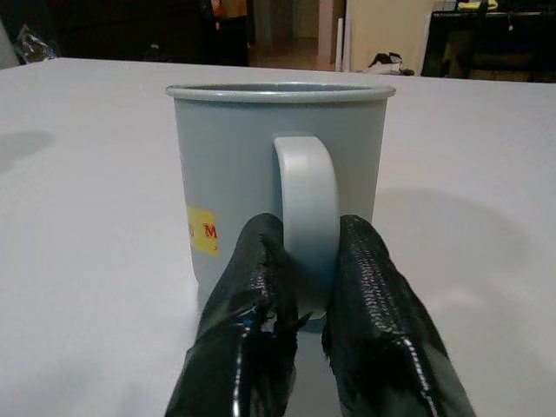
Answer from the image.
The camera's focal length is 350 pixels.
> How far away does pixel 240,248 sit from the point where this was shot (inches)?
2.9in
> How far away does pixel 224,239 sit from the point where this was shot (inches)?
5.1in
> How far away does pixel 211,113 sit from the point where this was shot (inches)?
4.4in
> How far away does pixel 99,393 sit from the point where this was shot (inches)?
4.6in
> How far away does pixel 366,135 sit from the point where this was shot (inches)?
4.7in
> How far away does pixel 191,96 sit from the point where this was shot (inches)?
4.5in
